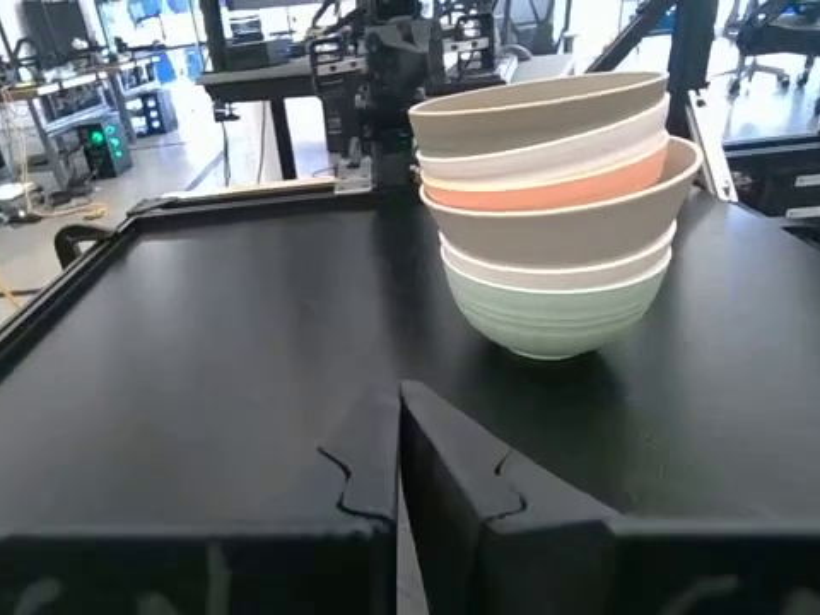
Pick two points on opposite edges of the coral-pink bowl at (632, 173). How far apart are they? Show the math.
Real span ≈ 12.6 cm
Edge pixels: (433, 199), (662, 167)
Apparent span = √((662 - 433)² + (199 - 167)²) = 231 px
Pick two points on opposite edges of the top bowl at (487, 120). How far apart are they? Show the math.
Real span ≈ 13.1 cm
Edge pixels: (415, 132), (663, 91)
Apparent span = √((663 - 415)² + (132 - 91)²) = 251 px
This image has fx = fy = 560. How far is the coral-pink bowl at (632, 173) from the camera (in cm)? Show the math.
Distance = focal length · real span / apparent span = 560 · 12.6 / 231 = 30.5 cm
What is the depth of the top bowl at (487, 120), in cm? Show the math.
Distance = focal length · real span / apparent span = 560 · 13.1 / 251 = 29.2 cm
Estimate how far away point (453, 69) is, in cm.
53.9
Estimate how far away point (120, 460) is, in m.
0.358
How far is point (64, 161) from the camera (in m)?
4.214
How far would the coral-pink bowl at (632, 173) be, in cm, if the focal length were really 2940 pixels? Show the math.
Distance = focal length · real span / apparent span = 2940 · 12.6 / 231 = 160.4 cm
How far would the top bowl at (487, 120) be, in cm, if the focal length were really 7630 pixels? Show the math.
Distance = focal length · real span / apparent span = 7630 · 13.1 / 251 = 398.2 cm
